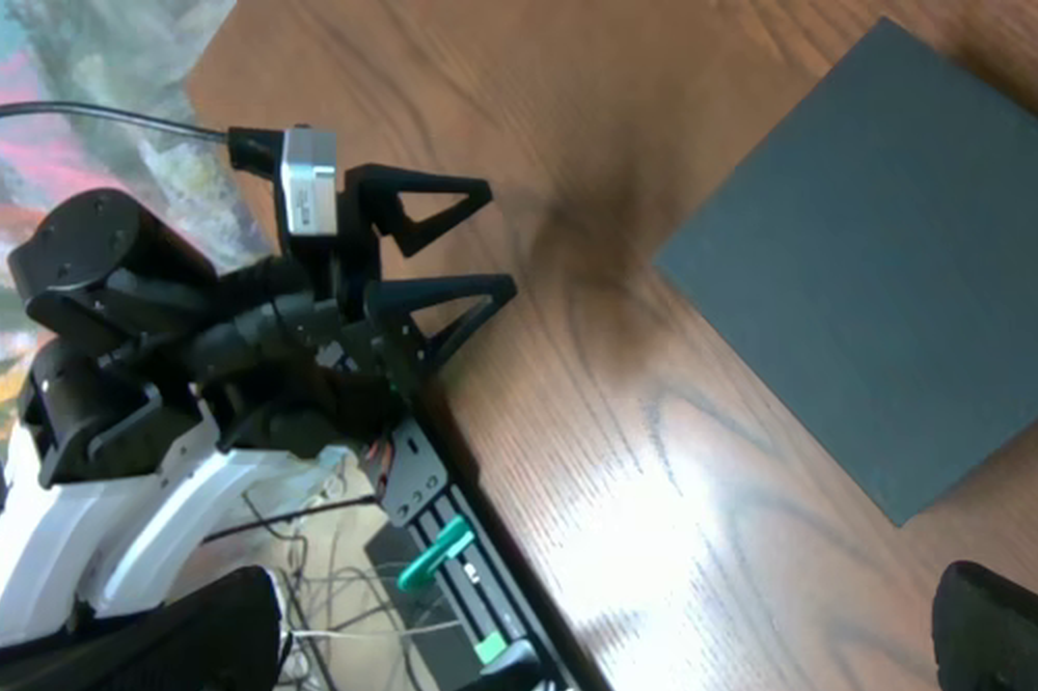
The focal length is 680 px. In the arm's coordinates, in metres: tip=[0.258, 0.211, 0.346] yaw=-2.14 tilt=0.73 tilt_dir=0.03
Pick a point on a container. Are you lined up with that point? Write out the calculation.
Container: pixel (935, 247)
Going straight down, the gripper lands at: (860, 509)
Error right in the image ≈ 0.051 m
Error up in the image ≈ 0.132 m
Image right, in the arm's axes = (cos(yaw), sin(yaw)) = (cos(-2.14), sin(-2.14)) = (-0.539, -0.842)
Image up, in the arm's axes = (-sin(yaw), cos(yaw)) = (0.842, -0.539)
Move = error right × image right + error up × image up = 0.051 × (-0.539, -0.842) + 0.132 × (0.842, -0.539) = (0.084, -0.114) m
New position = tip + move = (0.258, 0.211) + (0.084, -0.114) = (0.342, 0.097) m
Length of the move = √(0.084² + (-0.114)²) = 0.142 m
Lined up (within 0.02 m)? 0.142 ≥ 0.02, so no
